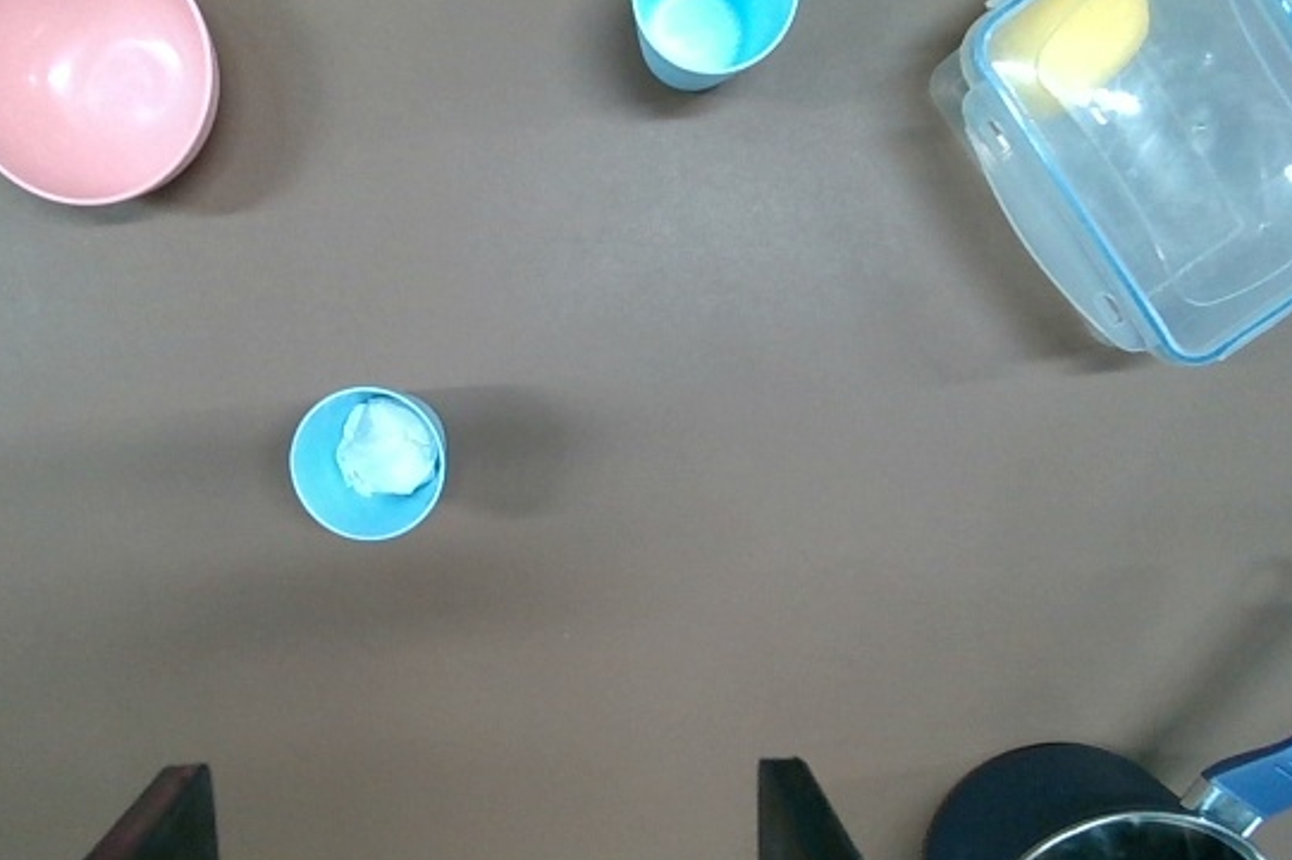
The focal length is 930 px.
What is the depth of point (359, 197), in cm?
51.2
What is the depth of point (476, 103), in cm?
50.3
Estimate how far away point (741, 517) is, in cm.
53.3
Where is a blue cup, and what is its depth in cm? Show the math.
Pixel: (361, 517)
Endpoints: (290, 464), (445, 464)
Apparent size = 445 − 290 = 155 px
True size ≈ 8.3 cm
Depth = focal length × true size ÷ apparent size = 930 × 8.3 ÷ 155 = 49.8 cm
